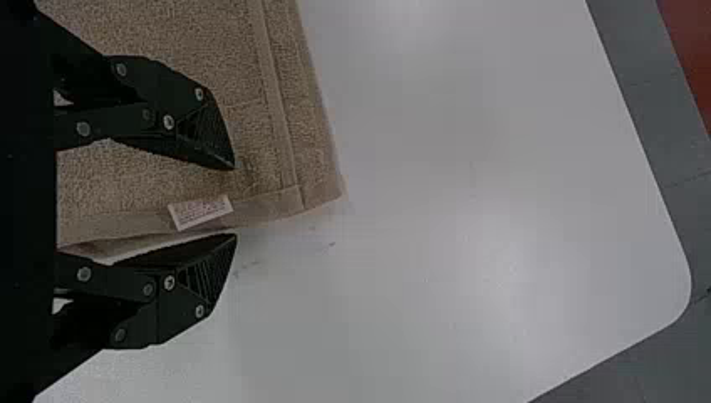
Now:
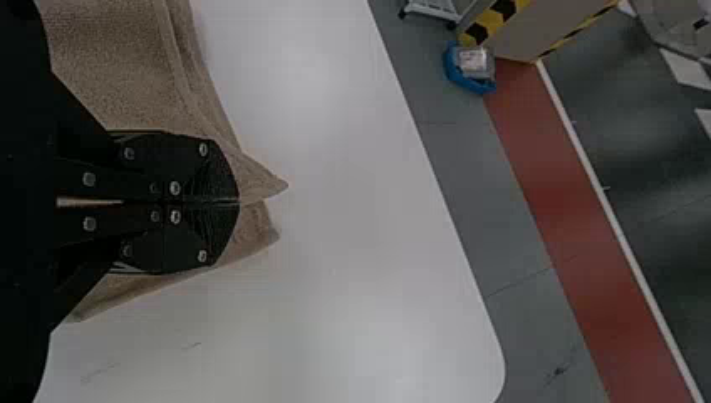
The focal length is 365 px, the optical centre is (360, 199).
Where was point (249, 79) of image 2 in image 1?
out of view
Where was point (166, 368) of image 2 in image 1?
[306, 267]
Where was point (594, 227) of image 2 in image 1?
out of view
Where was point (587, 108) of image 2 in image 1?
out of view
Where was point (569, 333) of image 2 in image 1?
out of view
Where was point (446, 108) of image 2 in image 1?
out of view
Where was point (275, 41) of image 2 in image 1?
out of view
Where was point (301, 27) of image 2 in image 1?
out of view
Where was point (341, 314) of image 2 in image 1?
[485, 216]
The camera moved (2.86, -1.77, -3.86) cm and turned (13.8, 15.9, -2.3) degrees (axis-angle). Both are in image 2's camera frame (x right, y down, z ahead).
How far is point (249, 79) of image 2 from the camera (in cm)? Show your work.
Match in image 1: out of view, so can't triangulate
Estimated depth ≈ 32.6 cm
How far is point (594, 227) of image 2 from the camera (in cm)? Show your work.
Match in image 1: out of view, so can't triangulate
Estimated depth ≈ 224.3 cm
